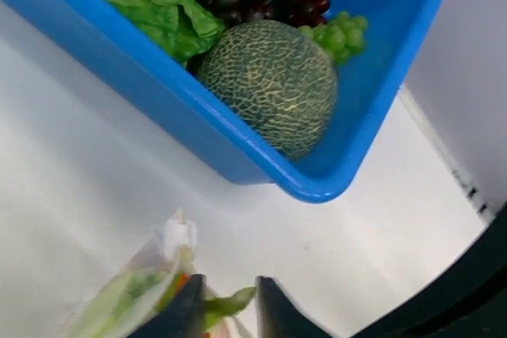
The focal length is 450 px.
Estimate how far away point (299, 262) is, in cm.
45.5
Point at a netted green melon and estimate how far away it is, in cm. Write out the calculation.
Position in the image: (267, 81)
Edge pixels: (225, 32), (327, 124)
Size in the image = sqrt((327 - 225)**2 + (124 - 32)**2) = 137 px
Physical size ~ 10.4 cm
Distance = focal length * physical size / size in the image = 450 * 10.4 / 137 = 34.2 cm
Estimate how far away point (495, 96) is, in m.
0.55
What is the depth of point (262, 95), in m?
0.32
